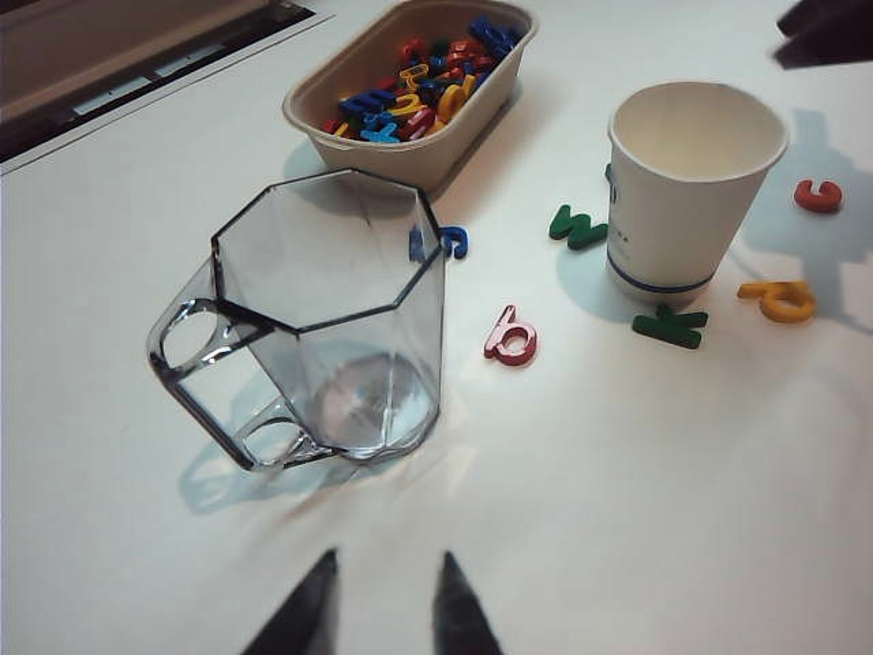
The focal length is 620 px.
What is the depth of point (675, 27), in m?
0.496
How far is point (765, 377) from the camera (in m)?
0.283
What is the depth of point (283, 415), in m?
0.263
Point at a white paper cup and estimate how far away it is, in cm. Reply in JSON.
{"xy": [696, 143], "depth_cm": 29.9}
